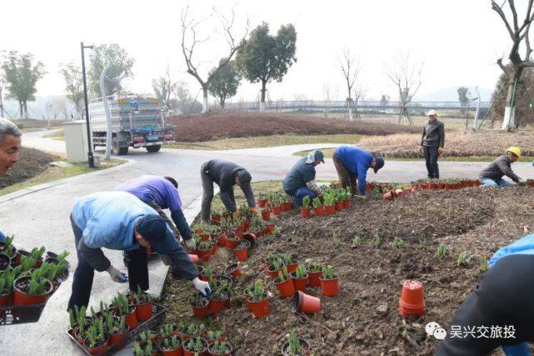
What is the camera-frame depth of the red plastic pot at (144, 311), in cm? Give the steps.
Edge pixels: (143, 303), (143, 321)
Actual size parallel to the image plane ≈ 16.7 cm
Size in the image = 321 - 303 = 18 px
Focal length ≈ 380 px
Depth = focal length · actual size / size in the image = 380 · 16.7 / 18 = 352.6 cm
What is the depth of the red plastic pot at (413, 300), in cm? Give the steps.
Edge pixels: (411, 279), (411, 316)
Actual size parallel to the image plane ≈ 28.7 cm
Size in the image = 316 - 279 = 37 px
Depth = focal length · actual size / size in the image = 380 · 28.7 / 37 = 294.8 cm
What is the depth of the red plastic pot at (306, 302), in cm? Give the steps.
Edge pixels: (292, 302), (321, 302)
Actual size parallel to the image plane ≈ 24.5 cm
Size in the image = 321 - 292 = 29 px
Depth = focal length · actual size / size in the image = 380 · 24.5 / 29 = 321.0 cm
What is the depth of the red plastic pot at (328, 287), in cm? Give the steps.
Edge pixels: (320, 287), (339, 287)
Actual size parallel to the image plane ≈ 17.3 cm
Size in the image = 339 - 320 = 19 px
Depth = focal length · actual size / size in the image = 380 · 17.3 / 19 = 346.0 cm
